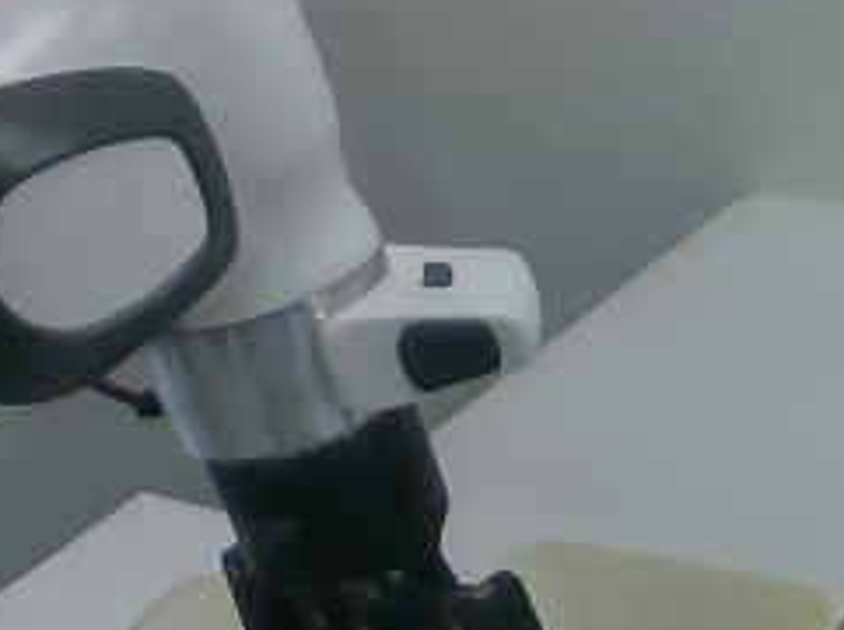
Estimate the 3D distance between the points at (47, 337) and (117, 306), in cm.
2.2
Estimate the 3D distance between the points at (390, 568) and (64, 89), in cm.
19.8
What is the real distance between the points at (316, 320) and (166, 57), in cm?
9.4
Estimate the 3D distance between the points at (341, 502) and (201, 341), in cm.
7.3
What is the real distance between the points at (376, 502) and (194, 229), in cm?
12.6
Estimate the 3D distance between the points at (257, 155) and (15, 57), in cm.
7.9
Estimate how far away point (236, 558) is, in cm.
79.2
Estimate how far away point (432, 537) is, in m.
0.734
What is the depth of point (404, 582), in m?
0.730
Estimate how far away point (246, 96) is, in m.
0.640
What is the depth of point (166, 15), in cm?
62.0
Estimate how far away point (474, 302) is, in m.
0.685
